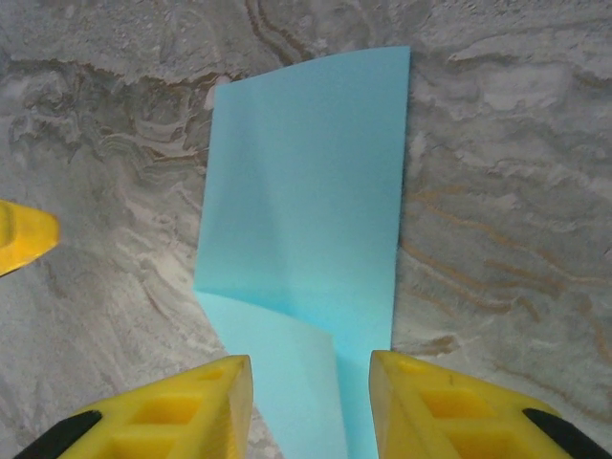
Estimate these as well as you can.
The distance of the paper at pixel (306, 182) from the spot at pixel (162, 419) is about 10.6 cm.
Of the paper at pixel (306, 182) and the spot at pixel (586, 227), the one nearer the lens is the spot at pixel (586, 227).
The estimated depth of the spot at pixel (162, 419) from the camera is 7.2 cm.
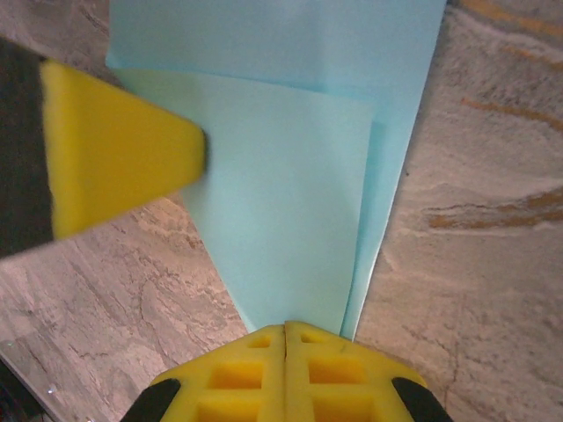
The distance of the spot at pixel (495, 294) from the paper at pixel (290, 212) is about 4.6 cm.
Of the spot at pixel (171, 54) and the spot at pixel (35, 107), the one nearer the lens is the spot at pixel (35, 107).
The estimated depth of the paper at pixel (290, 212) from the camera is 8.4 cm.
